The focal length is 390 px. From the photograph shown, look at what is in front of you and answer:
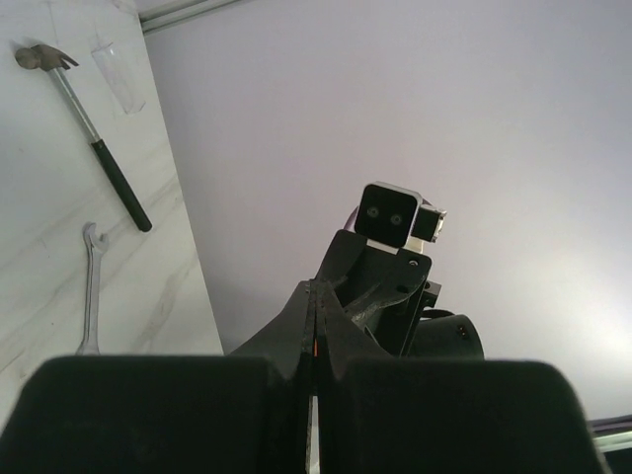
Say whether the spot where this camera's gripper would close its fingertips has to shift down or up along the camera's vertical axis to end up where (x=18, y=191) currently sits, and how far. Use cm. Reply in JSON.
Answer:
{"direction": "up", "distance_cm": 6.2}

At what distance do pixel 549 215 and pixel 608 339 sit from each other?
0.28 metres

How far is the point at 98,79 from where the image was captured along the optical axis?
1.737 ft

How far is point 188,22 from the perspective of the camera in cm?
71.2

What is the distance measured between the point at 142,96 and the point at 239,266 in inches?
13.55

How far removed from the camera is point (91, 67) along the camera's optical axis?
20.37 inches

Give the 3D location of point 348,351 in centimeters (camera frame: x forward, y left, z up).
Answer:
(8.1, -0.7, -2.4)

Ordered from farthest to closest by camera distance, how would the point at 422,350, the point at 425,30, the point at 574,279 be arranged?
the point at 574,279, the point at 425,30, the point at 422,350

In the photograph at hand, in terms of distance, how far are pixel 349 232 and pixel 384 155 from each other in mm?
487

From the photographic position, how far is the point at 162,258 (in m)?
0.58

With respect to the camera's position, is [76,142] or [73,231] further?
[76,142]

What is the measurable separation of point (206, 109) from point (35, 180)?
405 mm

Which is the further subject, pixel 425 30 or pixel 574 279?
pixel 574 279

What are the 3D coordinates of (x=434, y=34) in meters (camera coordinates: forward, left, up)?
(0.694, -0.213, 0.370)

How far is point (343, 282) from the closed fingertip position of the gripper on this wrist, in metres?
0.09

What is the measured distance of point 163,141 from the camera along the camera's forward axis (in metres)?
0.69

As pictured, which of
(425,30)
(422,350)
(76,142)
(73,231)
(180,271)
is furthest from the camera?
(425,30)

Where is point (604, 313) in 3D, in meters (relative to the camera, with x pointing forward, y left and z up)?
(0.752, -0.568, -0.147)

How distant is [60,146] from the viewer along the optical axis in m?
0.42

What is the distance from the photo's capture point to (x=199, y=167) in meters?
0.74

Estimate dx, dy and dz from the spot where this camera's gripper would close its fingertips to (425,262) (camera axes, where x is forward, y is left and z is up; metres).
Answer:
(0.096, -0.076, 0.003)

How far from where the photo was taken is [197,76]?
722mm

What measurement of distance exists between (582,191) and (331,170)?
1.559 ft

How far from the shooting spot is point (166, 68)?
72.2cm

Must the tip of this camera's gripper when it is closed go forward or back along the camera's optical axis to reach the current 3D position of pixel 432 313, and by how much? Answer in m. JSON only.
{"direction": "forward", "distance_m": 0.166}

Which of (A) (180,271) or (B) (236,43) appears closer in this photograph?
(A) (180,271)

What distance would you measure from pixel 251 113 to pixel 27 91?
1.265 feet
